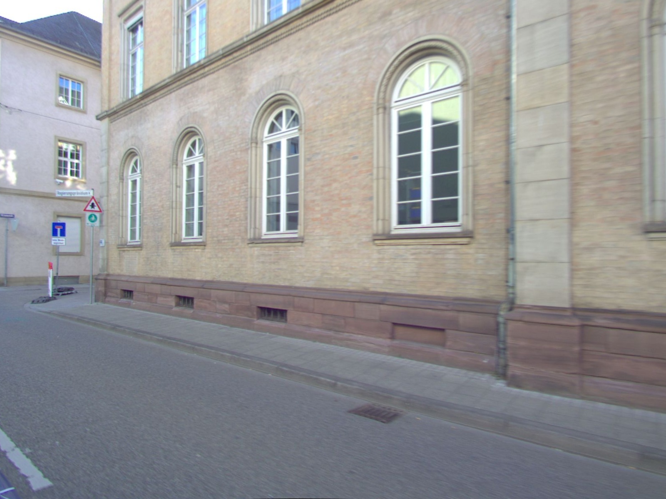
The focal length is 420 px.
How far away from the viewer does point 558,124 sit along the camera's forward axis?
4794 mm

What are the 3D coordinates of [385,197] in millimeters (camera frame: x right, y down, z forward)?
(807, -786, 6581)

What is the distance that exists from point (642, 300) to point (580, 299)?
0.52m

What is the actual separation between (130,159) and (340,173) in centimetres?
822

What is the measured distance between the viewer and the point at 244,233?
8.57 metres

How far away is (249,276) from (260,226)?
104 centimetres

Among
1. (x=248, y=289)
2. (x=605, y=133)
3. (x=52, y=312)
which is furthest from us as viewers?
(x=52, y=312)

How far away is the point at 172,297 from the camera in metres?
10.1

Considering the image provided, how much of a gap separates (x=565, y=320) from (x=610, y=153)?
179cm

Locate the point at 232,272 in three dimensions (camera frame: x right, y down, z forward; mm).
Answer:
(-2159, 486, 8775)

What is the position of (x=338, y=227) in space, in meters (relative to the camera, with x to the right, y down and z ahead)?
(0.08, -0.37, 7.12)

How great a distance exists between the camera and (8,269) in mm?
20418

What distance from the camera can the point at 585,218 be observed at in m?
4.74

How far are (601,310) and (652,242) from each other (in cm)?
81

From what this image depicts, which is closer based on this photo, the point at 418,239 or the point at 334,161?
the point at 418,239

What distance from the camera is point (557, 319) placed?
468 cm

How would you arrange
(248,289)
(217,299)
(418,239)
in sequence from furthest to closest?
(217,299)
(248,289)
(418,239)

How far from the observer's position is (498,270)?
5.53 meters

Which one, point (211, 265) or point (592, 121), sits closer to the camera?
point (592, 121)

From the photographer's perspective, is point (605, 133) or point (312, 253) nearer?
point (605, 133)

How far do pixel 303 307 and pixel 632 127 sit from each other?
5.13 metres

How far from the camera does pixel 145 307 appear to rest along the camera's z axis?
1082 cm

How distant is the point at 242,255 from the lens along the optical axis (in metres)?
8.61
